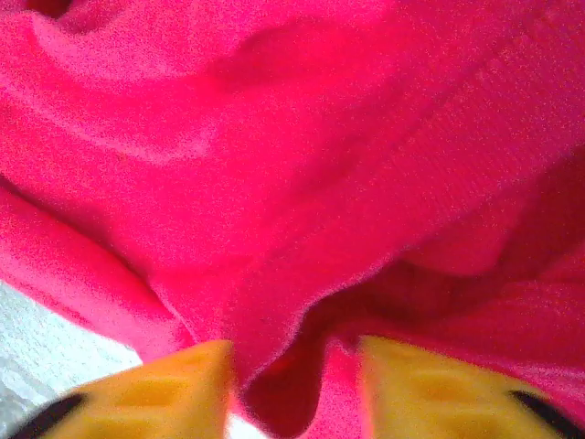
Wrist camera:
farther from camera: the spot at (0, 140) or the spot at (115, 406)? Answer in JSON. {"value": "spot at (0, 140)"}
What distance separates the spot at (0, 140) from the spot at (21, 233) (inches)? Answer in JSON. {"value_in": 1.6}
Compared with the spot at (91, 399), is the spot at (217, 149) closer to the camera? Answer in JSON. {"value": false}
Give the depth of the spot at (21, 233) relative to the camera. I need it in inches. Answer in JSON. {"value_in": 5.9}
